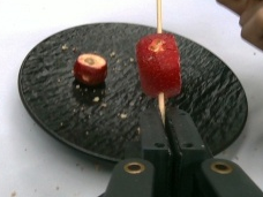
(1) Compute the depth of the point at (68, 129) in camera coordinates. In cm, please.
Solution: 17.9 centimetres.
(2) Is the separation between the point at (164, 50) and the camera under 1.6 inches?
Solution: No.
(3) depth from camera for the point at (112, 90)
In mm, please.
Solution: 236 millimetres.
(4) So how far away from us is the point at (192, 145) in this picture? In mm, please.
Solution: 78 millimetres.
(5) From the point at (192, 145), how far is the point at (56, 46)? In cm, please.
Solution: 21.6 centimetres.
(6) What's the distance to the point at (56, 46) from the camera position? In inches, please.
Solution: 10.2 inches.
